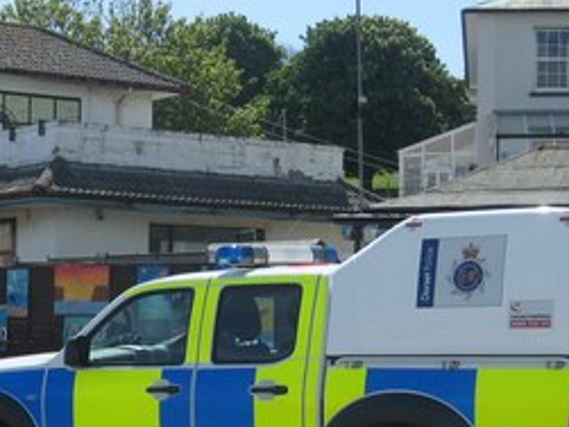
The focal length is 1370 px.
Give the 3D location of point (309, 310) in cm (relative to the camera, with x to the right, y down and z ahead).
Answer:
(16, 61, 863)

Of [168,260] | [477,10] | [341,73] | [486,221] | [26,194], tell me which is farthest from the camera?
[341,73]

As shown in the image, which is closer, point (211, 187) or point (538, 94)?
point (211, 187)

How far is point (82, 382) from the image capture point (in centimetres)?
943

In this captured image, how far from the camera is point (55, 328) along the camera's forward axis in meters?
25.2

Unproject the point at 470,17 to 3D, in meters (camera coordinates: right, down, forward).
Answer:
(5.05, -5.33, 38.39)

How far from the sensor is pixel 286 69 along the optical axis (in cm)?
7386

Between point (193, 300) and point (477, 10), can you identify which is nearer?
point (193, 300)

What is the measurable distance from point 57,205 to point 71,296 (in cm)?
363

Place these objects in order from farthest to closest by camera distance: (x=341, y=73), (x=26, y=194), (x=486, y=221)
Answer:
1. (x=341, y=73)
2. (x=26, y=194)
3. (x=486, y=221)

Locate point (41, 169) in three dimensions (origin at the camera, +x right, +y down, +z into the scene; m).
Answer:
(-5.17, -0.95, 29.12)

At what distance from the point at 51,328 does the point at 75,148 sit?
567 centimetres

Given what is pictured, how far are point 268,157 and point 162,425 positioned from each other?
24.3m

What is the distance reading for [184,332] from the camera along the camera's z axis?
29.9 ft

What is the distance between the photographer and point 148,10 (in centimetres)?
6176

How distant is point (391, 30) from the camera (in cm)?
7200

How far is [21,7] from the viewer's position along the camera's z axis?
59811mm

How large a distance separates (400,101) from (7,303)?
46346mm

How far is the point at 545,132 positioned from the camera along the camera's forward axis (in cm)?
3661

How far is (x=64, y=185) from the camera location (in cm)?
2844

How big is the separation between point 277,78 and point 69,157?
45596 mm

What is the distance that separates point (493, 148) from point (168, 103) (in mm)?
24055

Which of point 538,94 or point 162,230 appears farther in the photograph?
point 538,94
